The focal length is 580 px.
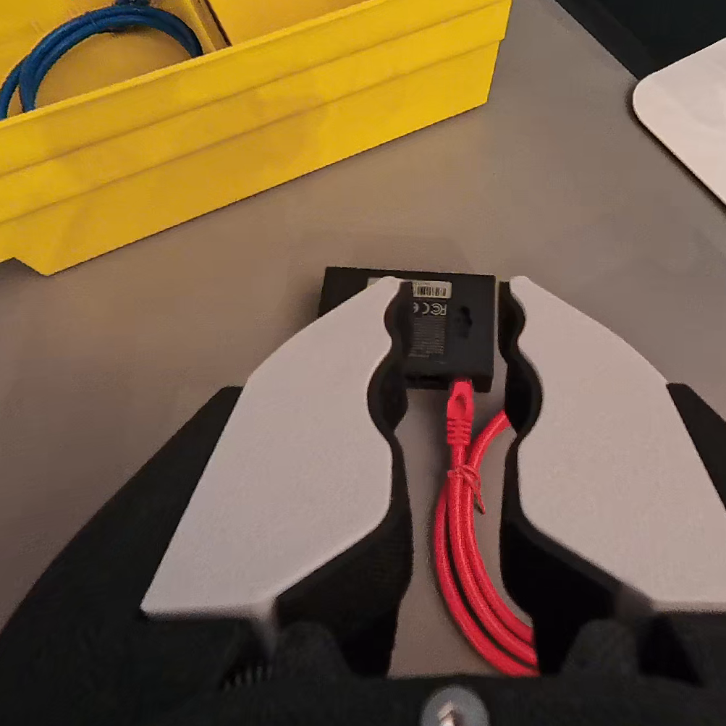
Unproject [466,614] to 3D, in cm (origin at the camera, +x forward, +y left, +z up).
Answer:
(24.0, -4.4, -10.0)

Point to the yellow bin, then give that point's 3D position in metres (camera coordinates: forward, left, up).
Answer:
(219, 149), at (0.292, 0.066, 0.105)

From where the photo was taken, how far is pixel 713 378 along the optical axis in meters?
0.266

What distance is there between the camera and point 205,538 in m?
0.077

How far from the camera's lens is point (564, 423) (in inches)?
3.33

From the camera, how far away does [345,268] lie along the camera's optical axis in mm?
286

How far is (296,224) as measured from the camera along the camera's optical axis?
329 mm

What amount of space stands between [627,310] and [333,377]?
23.7cm

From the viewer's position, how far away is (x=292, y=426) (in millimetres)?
91

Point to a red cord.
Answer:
[471,548]

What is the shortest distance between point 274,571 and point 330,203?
285 millimetres

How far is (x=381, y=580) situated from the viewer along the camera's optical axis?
0.076 m

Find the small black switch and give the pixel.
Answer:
(445, 337)

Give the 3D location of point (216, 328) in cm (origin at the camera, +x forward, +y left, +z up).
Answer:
(31.0, 7.0, 1.9)

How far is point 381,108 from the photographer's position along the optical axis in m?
0.309

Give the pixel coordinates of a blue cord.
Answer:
(99, 51)
